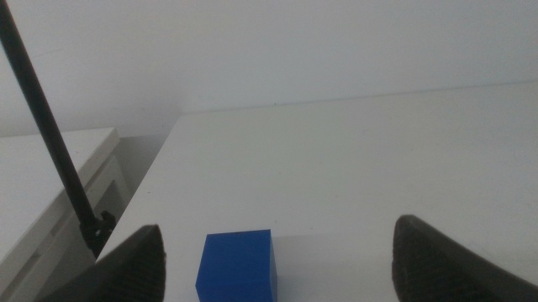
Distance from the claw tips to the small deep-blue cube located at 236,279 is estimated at 152 mm.
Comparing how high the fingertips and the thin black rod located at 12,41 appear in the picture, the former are lower.
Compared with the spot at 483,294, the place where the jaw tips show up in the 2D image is higher.
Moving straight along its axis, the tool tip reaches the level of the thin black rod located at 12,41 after 290 mm.
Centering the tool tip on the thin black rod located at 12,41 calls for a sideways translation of 257 mm to the left.
